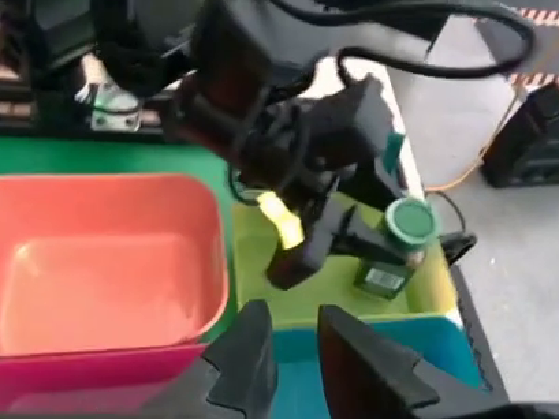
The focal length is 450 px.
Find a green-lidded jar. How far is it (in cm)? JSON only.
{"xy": [407, 227], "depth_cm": 35.3}
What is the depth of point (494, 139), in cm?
172.6
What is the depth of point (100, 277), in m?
0.408
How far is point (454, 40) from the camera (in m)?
2.279
